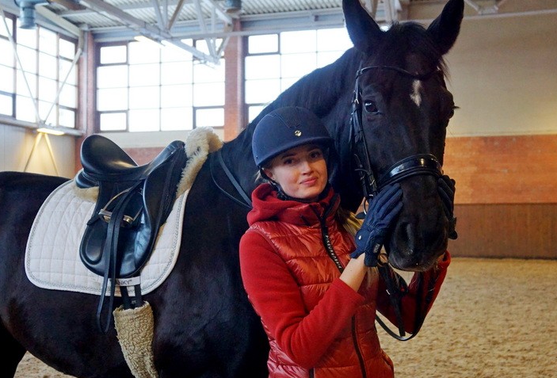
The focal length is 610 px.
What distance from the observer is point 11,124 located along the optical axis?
14.9 meters

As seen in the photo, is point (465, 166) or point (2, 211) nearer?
point (2, 211)

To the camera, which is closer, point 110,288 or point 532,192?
point 110,288

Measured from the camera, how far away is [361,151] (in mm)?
1585

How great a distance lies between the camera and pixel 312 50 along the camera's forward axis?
52.1 feet

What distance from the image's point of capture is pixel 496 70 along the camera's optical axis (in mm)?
14585

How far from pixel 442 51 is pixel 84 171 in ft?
4.33

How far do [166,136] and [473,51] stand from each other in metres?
8.28

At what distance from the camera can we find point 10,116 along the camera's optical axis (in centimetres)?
1491

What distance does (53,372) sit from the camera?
4.58 m

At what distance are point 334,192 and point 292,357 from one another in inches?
18.1

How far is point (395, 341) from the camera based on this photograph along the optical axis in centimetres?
575

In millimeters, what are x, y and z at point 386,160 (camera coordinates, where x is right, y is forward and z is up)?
(265, 1514, 70)

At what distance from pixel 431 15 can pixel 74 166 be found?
34.6 ft

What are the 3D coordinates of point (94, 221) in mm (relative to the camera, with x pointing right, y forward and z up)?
(-611, 2006, -108)

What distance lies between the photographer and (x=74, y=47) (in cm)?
1738

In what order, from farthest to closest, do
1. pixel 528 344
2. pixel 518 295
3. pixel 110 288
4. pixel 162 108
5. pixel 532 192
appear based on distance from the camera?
pixel 162 108, pixel 532 192, pixel 518 295, pixel 528 344, pixel 110 288

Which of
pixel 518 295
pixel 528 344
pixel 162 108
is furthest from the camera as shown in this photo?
pixel 162 108

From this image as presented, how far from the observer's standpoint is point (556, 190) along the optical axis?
14.2 meters

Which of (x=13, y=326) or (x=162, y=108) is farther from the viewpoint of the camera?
(x=162, y=108)

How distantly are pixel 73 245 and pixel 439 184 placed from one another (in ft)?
4.08

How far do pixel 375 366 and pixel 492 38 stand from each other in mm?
14494

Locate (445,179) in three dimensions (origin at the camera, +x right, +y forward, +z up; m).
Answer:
(0.39, 1.44, 0.02)
